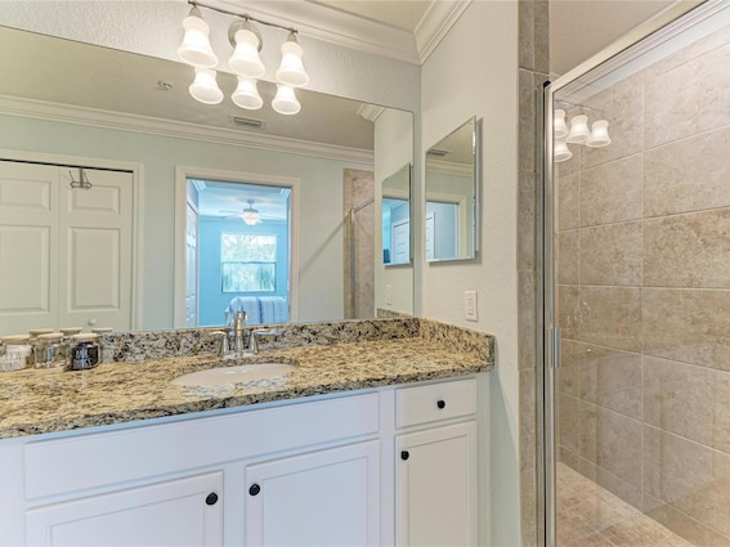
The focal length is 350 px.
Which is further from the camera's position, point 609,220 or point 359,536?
point 609,220

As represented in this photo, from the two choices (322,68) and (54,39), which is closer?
(54,39)

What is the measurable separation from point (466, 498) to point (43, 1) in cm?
232

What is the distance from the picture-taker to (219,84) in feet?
5.05

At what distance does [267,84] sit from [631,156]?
1719 mm

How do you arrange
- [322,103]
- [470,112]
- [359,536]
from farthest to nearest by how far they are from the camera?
[322,103] > [470,112] > [359,536]

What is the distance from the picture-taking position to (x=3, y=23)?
126 cm

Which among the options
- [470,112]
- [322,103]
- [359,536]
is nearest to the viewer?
[359,536]

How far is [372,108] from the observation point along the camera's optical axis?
1.75 m

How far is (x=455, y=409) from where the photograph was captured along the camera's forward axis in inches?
49.5

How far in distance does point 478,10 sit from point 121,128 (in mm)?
1459

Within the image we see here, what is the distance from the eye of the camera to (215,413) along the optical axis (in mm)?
982

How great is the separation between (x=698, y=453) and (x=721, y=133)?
1.33m

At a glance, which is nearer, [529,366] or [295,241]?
[529,366]

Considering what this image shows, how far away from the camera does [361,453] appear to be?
1.13 meters

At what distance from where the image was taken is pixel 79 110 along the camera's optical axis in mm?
1367

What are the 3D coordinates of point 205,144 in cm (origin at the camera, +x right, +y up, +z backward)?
(-68, 55, -154)

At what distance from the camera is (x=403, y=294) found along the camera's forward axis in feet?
5.95

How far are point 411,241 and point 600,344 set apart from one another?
1052mm

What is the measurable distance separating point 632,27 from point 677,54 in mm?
258

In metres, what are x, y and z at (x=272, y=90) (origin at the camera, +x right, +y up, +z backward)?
(-0.41, 0.82, -1.60)

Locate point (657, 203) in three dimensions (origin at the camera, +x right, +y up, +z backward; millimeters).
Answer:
(1326, 315, -1531)

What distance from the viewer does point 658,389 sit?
1.57m
